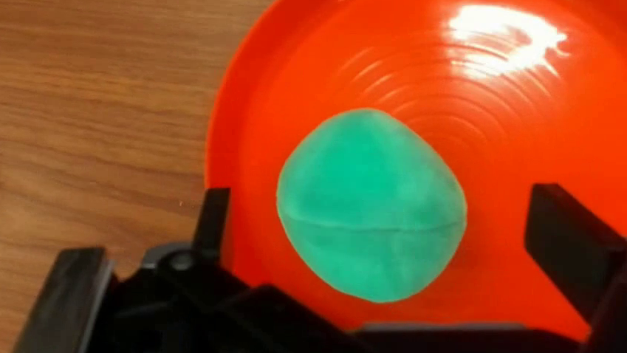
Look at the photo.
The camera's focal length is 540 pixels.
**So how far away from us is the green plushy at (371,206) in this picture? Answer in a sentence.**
In this image, the depth of the green plushy at (371,206) is roughly 17.6 cm.

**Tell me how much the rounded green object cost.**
I can't tell its price from the photo.

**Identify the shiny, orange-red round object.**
It looks like a plate or shallow dish.

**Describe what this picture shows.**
A soft-looking, rounded green object sits on a shiny orange-red plate on a wood-grain surface, with a gripper's black fingers at the edges of the view.

